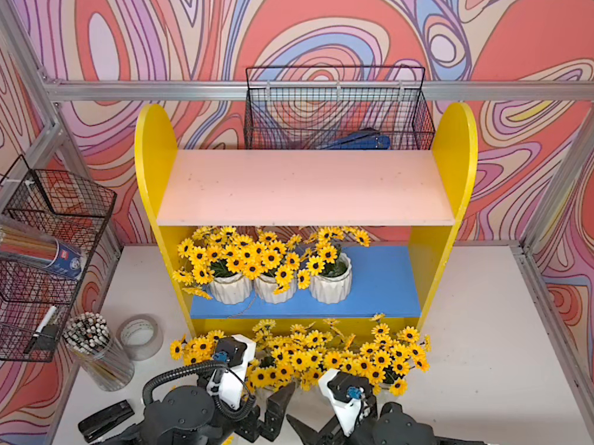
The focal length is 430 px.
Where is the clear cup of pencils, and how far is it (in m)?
(87, 335), 0.815 m
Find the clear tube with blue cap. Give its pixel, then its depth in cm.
(68, 259), 77.0 cm
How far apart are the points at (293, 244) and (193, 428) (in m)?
0.490
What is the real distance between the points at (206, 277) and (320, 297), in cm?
24.4
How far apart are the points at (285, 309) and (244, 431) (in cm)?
36.6
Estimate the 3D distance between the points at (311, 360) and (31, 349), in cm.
48.1
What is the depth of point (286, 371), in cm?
82.5
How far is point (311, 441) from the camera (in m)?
0.606
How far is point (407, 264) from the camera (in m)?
0.984
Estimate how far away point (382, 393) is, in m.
0.883
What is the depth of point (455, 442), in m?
0.568
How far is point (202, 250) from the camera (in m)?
0.795
